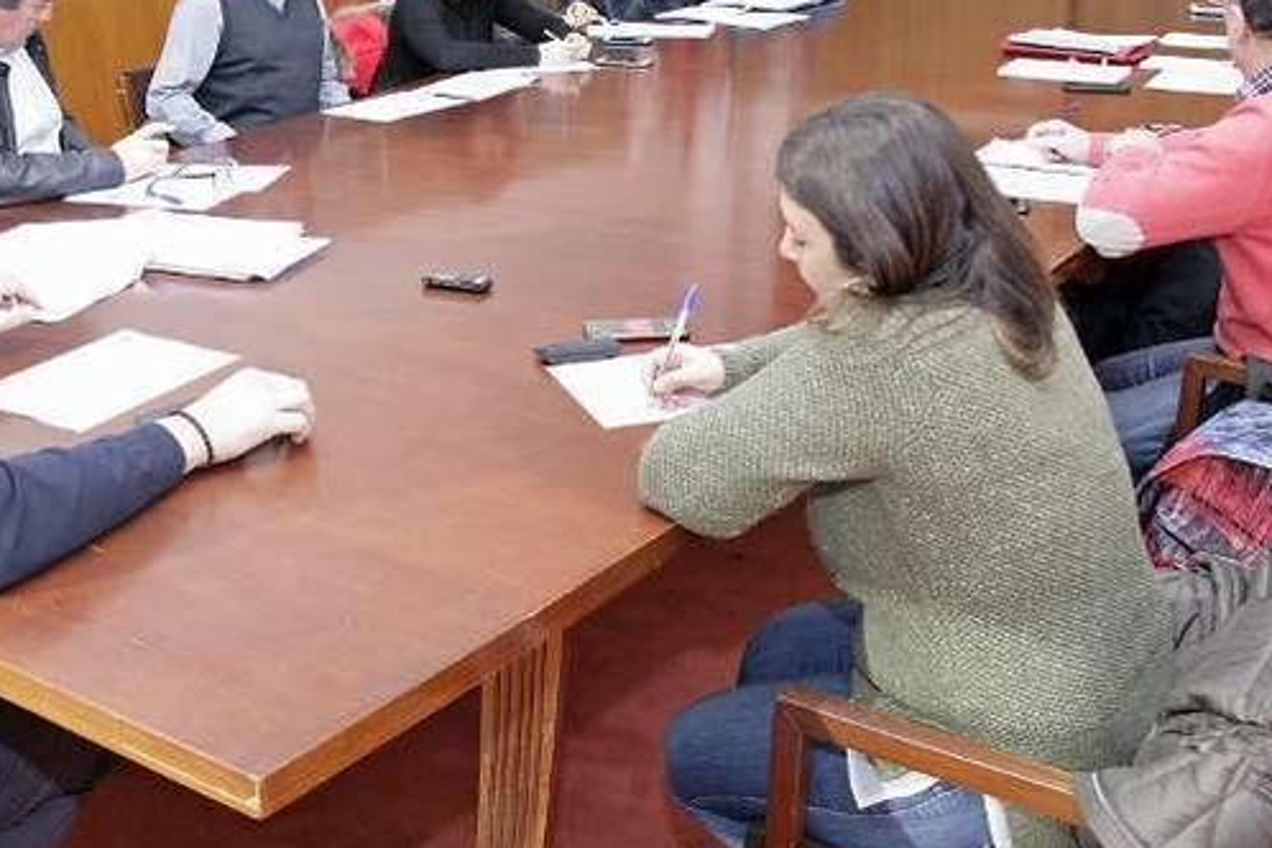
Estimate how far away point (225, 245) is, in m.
2.508
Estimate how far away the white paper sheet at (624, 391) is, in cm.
194.2
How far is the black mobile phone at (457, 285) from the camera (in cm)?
233.7
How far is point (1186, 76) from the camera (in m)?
4.066
